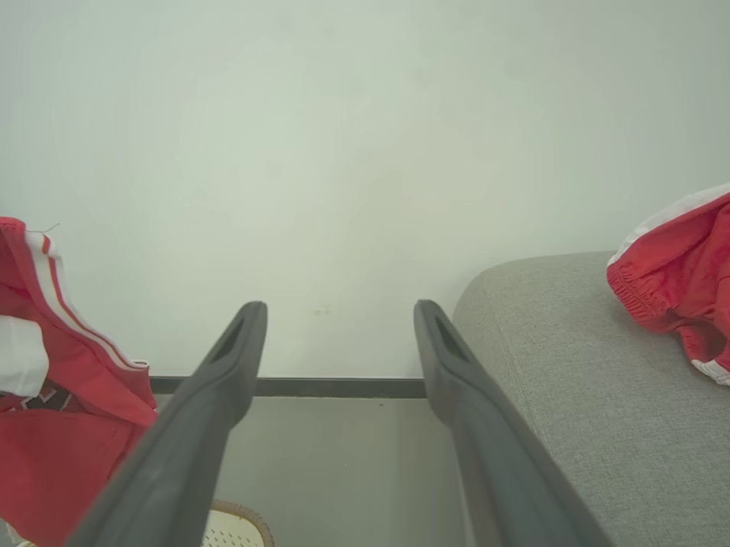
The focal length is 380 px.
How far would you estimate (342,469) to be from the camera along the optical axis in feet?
2.04

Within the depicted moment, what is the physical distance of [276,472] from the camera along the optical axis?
24.74 inches

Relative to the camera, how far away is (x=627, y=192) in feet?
1.79

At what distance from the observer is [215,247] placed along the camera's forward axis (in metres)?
0.67

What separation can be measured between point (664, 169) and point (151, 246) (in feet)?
2.75

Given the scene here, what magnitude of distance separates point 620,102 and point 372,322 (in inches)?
19.36

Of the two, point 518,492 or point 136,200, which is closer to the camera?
point 518,492

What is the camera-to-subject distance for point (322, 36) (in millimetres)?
518

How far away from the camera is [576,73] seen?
0.49 meters

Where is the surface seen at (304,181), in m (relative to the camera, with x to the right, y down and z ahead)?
(-0.095, -0.147, 0.602)

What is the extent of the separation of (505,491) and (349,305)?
63.0cm

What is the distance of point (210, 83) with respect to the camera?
1.843ft

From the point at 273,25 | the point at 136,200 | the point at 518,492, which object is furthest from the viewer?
the point at 136,200

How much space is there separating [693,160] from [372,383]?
62.6 cm

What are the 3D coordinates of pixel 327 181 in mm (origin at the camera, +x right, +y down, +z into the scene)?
(-59, -144, 598)

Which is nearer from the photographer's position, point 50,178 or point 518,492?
point 518,492

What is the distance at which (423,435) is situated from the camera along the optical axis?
671 mm

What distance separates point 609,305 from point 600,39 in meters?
0.34

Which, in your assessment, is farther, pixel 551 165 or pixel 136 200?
pixel 136 200

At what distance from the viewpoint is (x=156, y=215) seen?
66.1 cm

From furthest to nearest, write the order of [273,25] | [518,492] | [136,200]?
[136,200] → [273,25] → [518,492]

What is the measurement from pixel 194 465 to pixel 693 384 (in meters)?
0.34

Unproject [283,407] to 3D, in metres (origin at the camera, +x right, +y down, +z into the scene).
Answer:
(-0.174, 0.287, 0.771)
